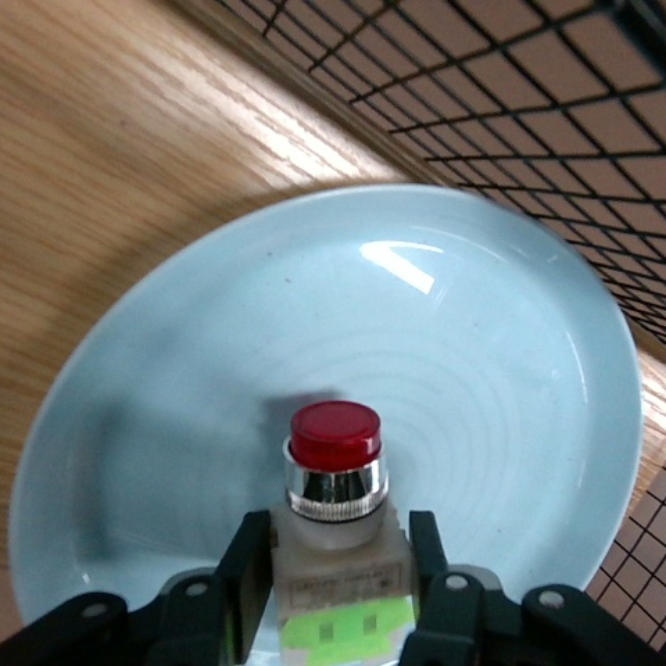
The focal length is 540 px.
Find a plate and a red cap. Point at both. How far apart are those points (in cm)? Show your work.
Plate: at (423, 304), depth: about 15.1 cm
Red cap: at (335, 433), depth: about 13.0 cm
Difference in the image plane: about 4.0 cm
Depth difference = 15.1 - 13.0 = 2.1 cm
Total distance = sqrt(difference in the image plane^2 + depth difference^2) = sqrt(4.0^2 + 2.1^2) = 4.5 cm
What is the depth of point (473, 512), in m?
0.179
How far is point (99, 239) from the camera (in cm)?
12.8
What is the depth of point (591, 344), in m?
0.166
